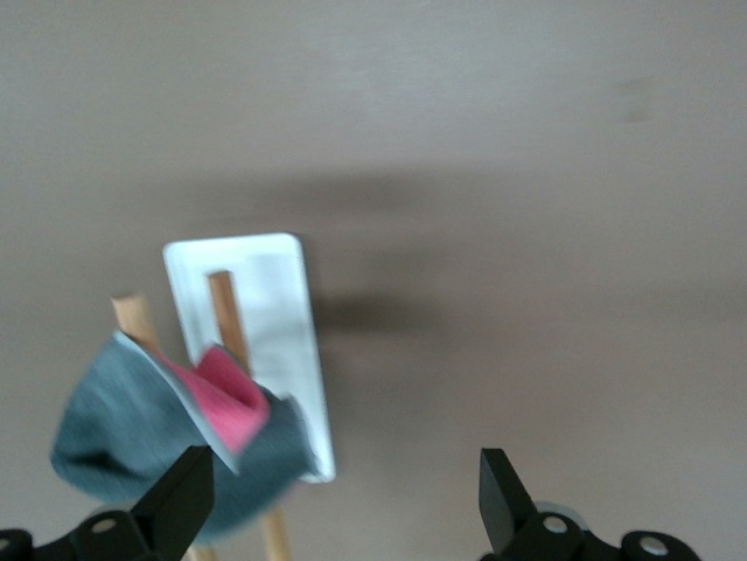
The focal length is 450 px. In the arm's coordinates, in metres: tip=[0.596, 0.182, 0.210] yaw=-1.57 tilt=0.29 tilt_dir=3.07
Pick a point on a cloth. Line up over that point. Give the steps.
Cloth: at (125, 427)
Spot straight below the gripper: (368, 264)
Offset right in the picture ≈ -0.135 m
Offset up in the picture ≈ -0.047 m
Picture right, in the arm's axes = (cos(yaw), sin(yaw)) = (cos(-1.57), sin(-1.57)) = (0.001, -1.000)
Picture up, in the arm's axes = (-sin(yaw), cos(yaw)) = (1.000, 0.001)
Move = offset right × picture right + offset up × picture up = -0.135 × (0.001, -1.000) + (-0.047) × (1.000, 0.001) = (-0.047, 0.135) m
Goal = tip + move = (0.596, 0.182) + (-0.047, 0.135) = (0.549, 0.317) m
Length of the move = √((-0.047)² + 0.135²) = 0.143 m
Lined up already (within 0.02 m)? 0.143 ≥ 0.02, so no
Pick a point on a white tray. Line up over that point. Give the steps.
White tray: at (265, 263)
Spot straight below the gripper: (368, 264)
Offset right in the picture ≈ -0.083 m
Offset up in the picture ≈ 0.004 m
Picture right, in the arm's axes = (cos(yaw), sin(yaw)) = (cos(-1.57), sin(-1.57)) = (0.001, -1.000)
Picture up, in the arm's axes = (-sin(yaw), cos(yaw)) = (1.000, 0.001)
Move = offset right × picture right + offset up × picture up = -0.083 × (0.001, -1.000) + 0.004 × (1.000, 0.001) = (0.004, 0.083) m
Goal = tip + move = (0.596, 0.182) + (0.004, 0.083) = (0.600, 0.265) m
Length of the move = √(0.004² + 0.083²) = 0.083 m
Lined up already (within 0.02 m)? 0.083 ≥ 0.02, so no
